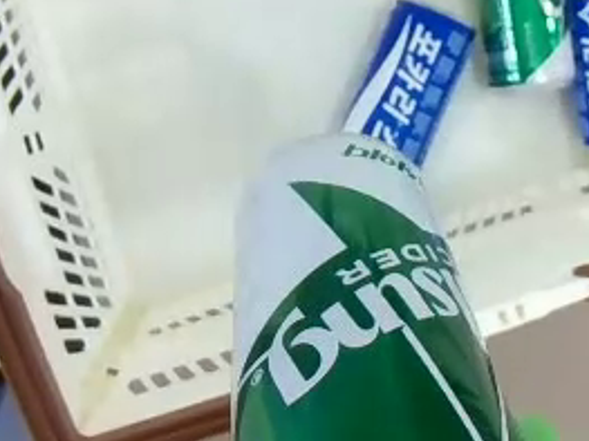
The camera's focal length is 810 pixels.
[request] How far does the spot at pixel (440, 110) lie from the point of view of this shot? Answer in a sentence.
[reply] That's 444 millimetres.
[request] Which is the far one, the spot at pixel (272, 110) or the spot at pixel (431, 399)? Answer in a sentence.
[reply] It's the spot at pixel (272, 110).
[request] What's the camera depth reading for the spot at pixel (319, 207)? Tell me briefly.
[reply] About 166 millimetres.
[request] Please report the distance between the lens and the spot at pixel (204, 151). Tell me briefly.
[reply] Estimated at 485 millimetres.
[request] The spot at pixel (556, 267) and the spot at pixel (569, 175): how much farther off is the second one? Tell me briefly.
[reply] 149 millimetres more distance.
